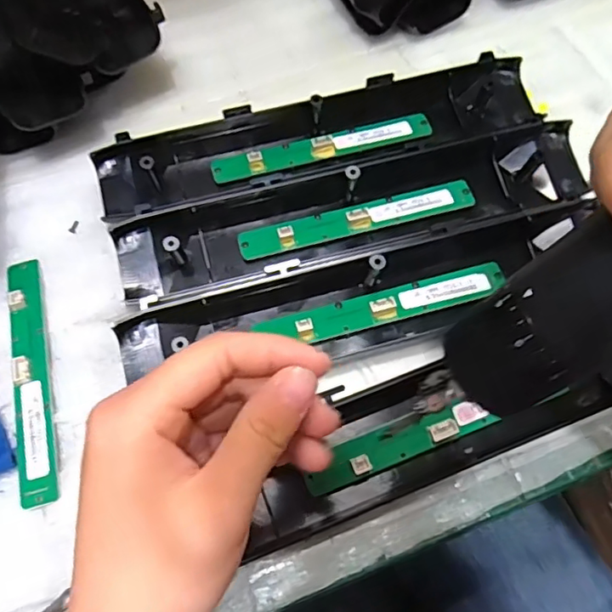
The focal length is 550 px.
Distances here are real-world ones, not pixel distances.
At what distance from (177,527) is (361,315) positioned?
0.512 feet

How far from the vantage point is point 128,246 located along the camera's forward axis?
1.032 feet

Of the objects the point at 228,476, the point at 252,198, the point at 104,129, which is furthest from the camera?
the point at 104,129

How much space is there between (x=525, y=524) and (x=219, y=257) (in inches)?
12.03

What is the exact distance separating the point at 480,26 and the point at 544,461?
307mm

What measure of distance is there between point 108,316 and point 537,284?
23.8 cm

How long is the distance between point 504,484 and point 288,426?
136 mm

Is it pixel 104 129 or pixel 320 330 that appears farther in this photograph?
pixel 104 129

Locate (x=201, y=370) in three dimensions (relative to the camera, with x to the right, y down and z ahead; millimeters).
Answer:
(-36, 22, 189)

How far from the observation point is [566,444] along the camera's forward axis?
27.7cm

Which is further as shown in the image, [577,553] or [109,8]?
[577,553]

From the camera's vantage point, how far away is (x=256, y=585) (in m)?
0.252

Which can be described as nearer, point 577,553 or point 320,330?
point 320,330

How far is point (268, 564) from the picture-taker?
0.256 meters

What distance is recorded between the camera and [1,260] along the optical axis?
32.4 centimetres

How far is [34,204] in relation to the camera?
34.1 cm

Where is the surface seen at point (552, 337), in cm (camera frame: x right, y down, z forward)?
(6.4, 0.8, 14.3)

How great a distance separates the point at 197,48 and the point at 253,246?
0.591 feet

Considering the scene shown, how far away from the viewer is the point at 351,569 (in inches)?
10.00

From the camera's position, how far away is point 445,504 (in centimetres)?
26.6

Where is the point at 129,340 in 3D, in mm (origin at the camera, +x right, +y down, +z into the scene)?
(-93, 18, 288)

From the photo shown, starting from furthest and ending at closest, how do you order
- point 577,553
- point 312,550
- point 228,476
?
point 577,553
point 312,550
point 228,476

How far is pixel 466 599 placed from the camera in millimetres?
408
